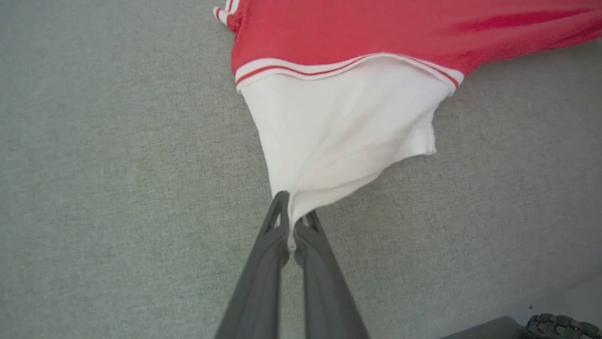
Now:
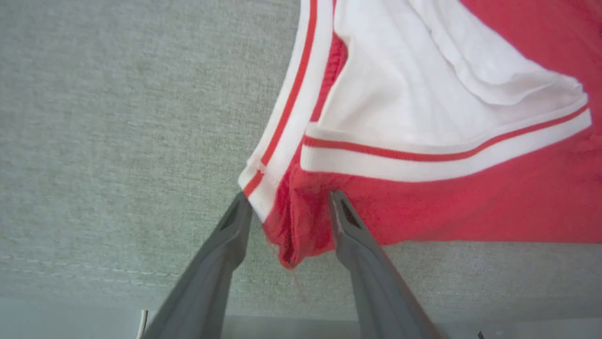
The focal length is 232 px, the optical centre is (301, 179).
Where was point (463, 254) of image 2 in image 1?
[472, 288]
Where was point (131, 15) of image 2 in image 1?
[215, 217]
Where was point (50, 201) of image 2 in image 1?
out of view
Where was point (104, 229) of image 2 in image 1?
out of view
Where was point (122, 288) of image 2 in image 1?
out of view
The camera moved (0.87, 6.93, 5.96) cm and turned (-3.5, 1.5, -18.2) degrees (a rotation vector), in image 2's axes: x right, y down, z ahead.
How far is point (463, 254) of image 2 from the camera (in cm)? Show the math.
Match in image 1: (472, 288)
Lens distortion: too large to triangulate
Estimated depth ≈ 12.3 cm
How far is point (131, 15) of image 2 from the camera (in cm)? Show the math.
Match in image 1: (215, 217)
Lens distortion: too large to triangulate
Estimated depth ≈ 9.8 cm
